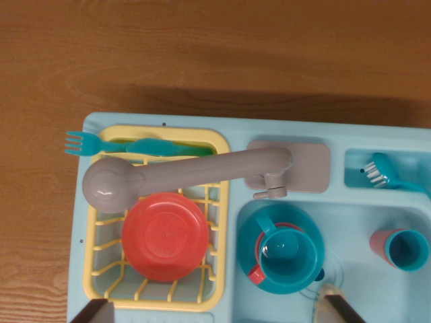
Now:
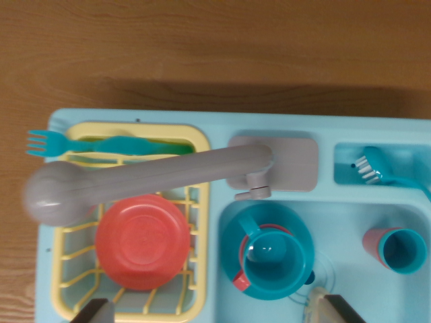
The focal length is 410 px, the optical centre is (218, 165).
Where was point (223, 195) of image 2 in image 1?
[241, 194]
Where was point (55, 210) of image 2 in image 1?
[111, 198]
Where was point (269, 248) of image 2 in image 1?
[283, 245]
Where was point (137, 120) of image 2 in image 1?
[163, 124]
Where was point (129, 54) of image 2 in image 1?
[154, 63]
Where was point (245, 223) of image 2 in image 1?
[261, 221]
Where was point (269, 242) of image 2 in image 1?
[282, 239]
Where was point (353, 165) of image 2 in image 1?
[362, 170]
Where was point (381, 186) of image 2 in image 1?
[388, 190]
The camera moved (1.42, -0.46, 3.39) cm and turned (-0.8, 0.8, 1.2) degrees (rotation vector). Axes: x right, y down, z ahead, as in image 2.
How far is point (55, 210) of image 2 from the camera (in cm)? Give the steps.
Same point in image 1: (111, 198)
Lens distortion: small
Without the rotation = (111, 198) rotated by (0.8, -0.8, -1.2) degrees = (106, 195)
Parallax in x = 106 - 55 = 51 px
Pixels from centre = 106 - 218 = -112 px
Depth = (focal length · move right - pixels from centre · move ahead) / parallax = (410 · 1.42 - (-112) · 3.39) / 51 = (582.2 - (-379.68)) / 51 = 961.88 / 51 = 18.9 cm
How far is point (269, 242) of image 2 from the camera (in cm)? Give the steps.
Same point in image 1: (282, 239)
Lens distortion: small
Without the rotation = (282, 239) rotated by (0.8, -0.8, -1.2) degrees = (277, 232)
Parallax in y = 232 - 242 = -10 px
Pixels from centre = 232 - 165 = 67 px
Depth = (focal length · move down - pixels from centre · move ahead) / parallax = (410 · (-0.46) - 67 · 3.39) / (-10) = (-188.6 - 227.13) / (-10) = -415.73 / (-10) = 41.6 cm
